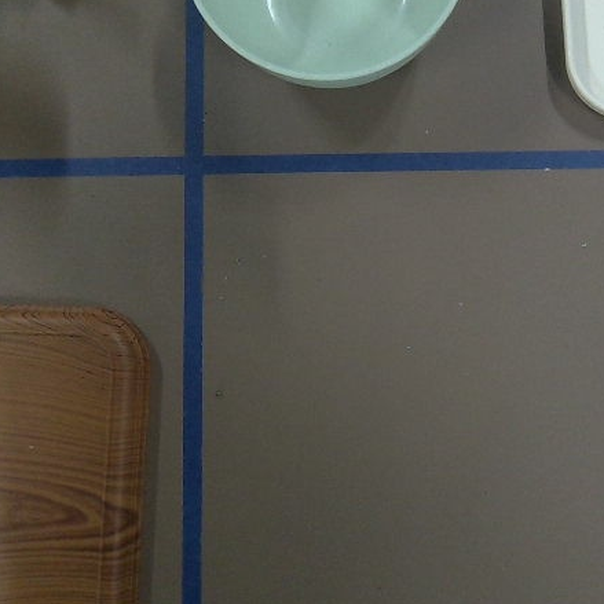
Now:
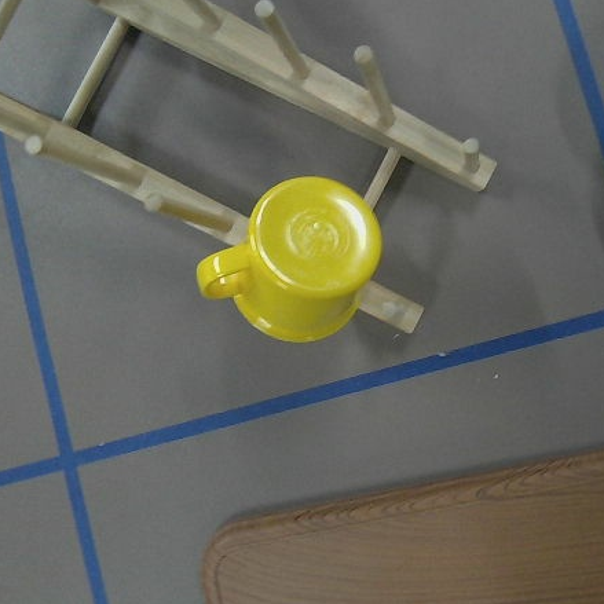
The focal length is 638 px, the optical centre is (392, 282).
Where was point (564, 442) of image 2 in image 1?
[42, 289]
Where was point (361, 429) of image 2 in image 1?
out of view
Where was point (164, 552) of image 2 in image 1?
out of view
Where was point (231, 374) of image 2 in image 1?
out of view
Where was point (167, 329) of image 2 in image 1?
out of view
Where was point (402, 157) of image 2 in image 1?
out of view
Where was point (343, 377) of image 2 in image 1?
out of view
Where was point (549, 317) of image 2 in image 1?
[71, 148]
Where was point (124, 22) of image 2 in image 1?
out of view
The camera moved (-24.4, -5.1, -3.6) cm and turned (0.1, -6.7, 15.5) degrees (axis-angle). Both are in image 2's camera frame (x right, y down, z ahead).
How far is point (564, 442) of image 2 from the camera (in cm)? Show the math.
In image 1: (42, 289)
Lens distortion: small
With the camera's turn undone = (42, 289) rotated by (-0.1, 6.7, -15.5) degrees = (146, 368)
Shift in x = 146 - 564 = -418 px
Pixels from centre = 146 - 392 = -246 px
Depth = (focal length * move right - pixels from centre * move ahead) / shift = (638 * (-24.4) - (-246) * (-3.6)) / (-418) = (-15567.2 - 885.6) / (-418) = -16452.8 / (-418) = 39.4 cm
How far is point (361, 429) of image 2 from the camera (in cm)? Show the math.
In image 1: out of view, so can't triangulate
Estimated depth: about 41.2 cm
